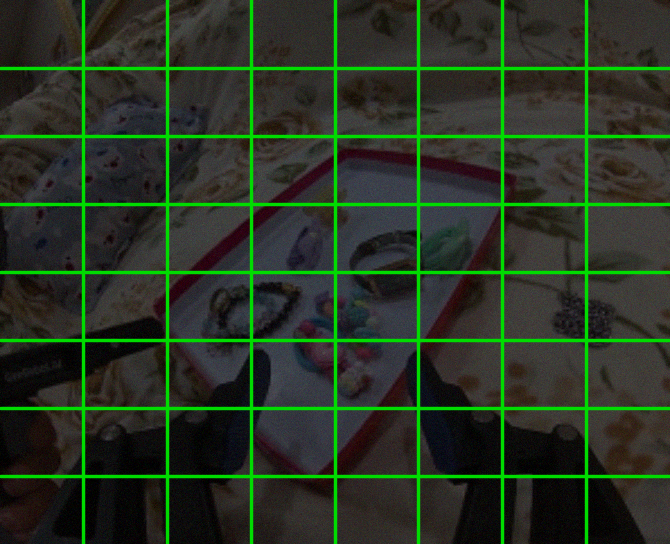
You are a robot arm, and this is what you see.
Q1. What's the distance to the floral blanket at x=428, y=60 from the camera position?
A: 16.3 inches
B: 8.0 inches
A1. A

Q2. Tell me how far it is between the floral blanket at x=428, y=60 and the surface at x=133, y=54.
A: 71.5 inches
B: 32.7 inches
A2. B

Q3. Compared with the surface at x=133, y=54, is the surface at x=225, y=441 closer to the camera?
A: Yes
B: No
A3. A

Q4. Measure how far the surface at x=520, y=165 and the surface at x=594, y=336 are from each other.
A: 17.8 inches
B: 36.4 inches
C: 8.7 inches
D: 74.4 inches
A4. C

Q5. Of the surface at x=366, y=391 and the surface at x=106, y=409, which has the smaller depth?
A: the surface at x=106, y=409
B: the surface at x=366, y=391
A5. B

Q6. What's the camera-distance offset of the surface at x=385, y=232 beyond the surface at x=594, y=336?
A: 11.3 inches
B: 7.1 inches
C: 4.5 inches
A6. C

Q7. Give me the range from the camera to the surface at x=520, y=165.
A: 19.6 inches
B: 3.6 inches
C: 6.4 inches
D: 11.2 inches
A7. D

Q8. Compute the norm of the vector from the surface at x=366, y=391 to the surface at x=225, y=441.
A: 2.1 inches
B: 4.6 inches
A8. B

